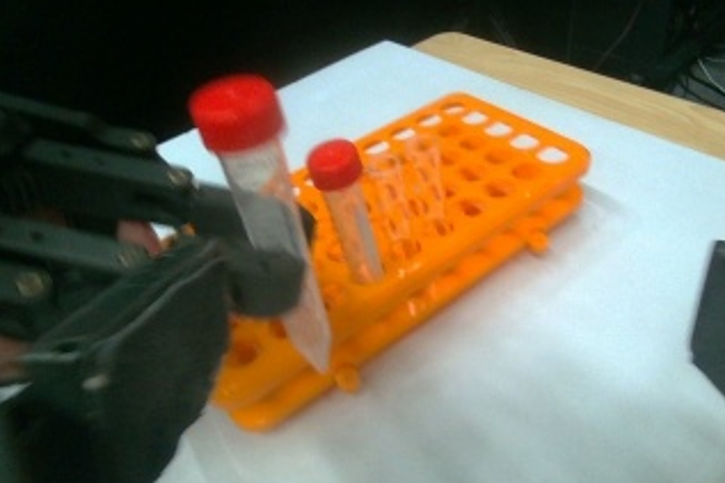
Operator: Of the red cap located at (232, 106) and the orange rack, which has the smaller depth?
Robot: That would be the red cap.
Operator: Planning a pinch grasp on the red cap located at (232, 106): how wide is it?
Robot: That'd be about 2.0 cm.
Operator: Give the 3D distance separating the orange rack located at (488, 191) and the red cap located at (232, 106).
Robot: Around 18.5 cm, point to point.
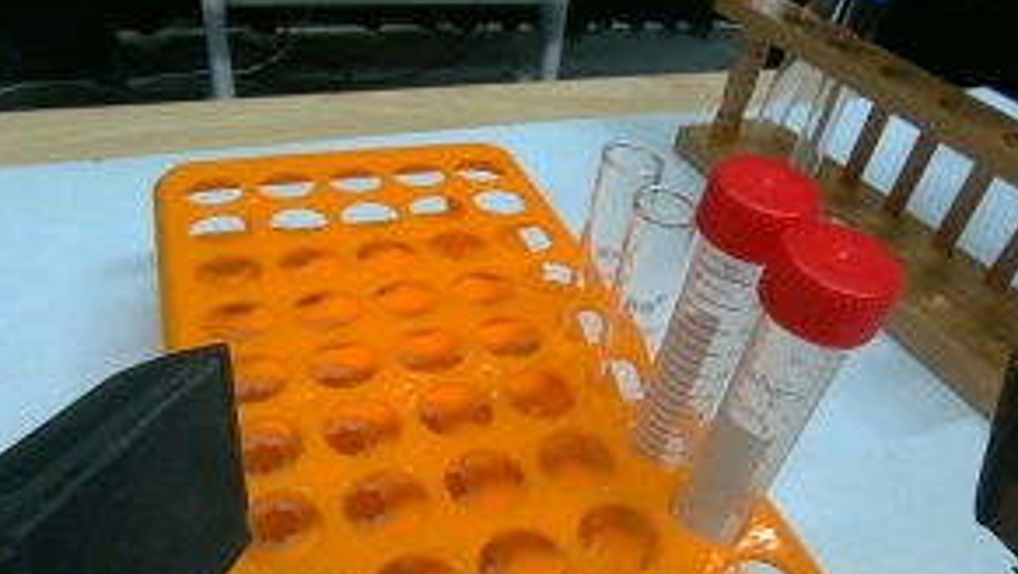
Operator: Of the red cap located at (764, 197) and the wooden rack, which has the smaller depth?
Robot: That would be the red cap.
Operator: Give the 3D distance separating the wooden rack located at (963, 320) and the red cap located at (764, 197).
Robot: Around 21.6 cm, point to point.
